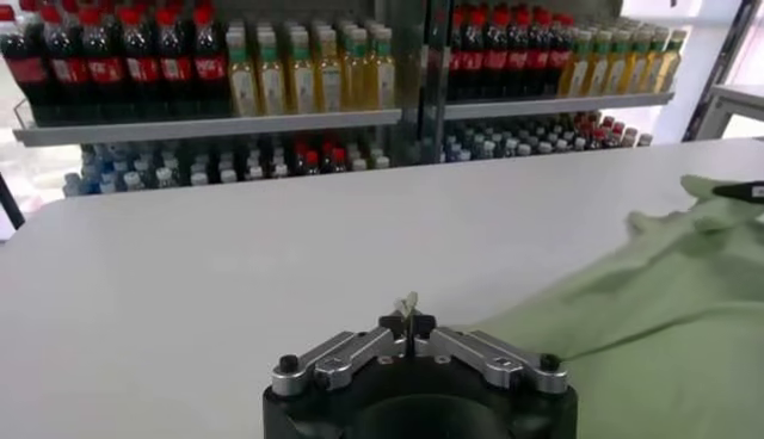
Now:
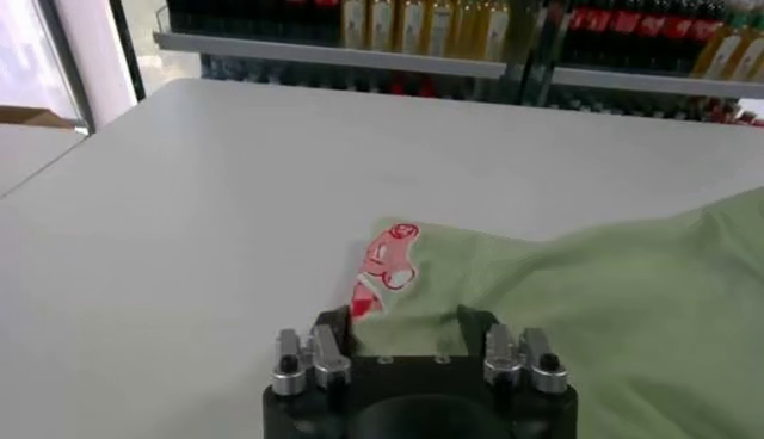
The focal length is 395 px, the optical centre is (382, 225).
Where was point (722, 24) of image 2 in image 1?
[571, 52]
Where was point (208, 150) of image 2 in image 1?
[101, 292]
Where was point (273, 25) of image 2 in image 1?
[158, 105]
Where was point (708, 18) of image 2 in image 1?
[559, 49]
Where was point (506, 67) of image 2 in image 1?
[402, 112]
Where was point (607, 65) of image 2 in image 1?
[489, 97]
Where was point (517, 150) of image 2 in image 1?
[428, 218]
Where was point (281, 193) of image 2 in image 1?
[195, 331]
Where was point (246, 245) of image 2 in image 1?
[163, 414]
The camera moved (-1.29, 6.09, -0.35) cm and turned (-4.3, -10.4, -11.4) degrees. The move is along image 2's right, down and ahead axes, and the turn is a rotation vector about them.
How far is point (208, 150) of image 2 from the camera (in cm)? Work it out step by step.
Same point in image 1: (101, 292)
Lens distortion: small
Without the rotation = (101, 292) rotated by (4.3, 10.4, 11.4) degrees = (194, 213)
Parallax in y = 213 − 150 = 63 px
Pixels from centre = 213 − 225 = -12 px
Depth = (focal length × move down − pixels from centre × move ahead) ÷ parallax = (395 × 6.09 − (-12) × (-0.35)) ÷ 63 = (2405.55 − 4.2) ÷ 63 = 2401.35 ÷ 63 = 38.1 cm
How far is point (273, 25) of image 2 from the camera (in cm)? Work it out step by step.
Same point in image 1: (158, 105)
Lens distortion: small
Without the rotation = (158, 105) rotated by (4.3, 10.4, 11.4) degrees = (268, 49)
Parallax in y = 49 − 25 = 24 px
Pixels from centre = 49 − 225 = -176 px
Depth = (focal length × move down − pixels from centre × move ahead) ÷ parallax = (395 × 6.09 − (-176) × (-0.35)) ÷ 24 = (2405.55 − 61.6) ÷ 24 = 2343.95 ÷ 24 = 97.7 cm
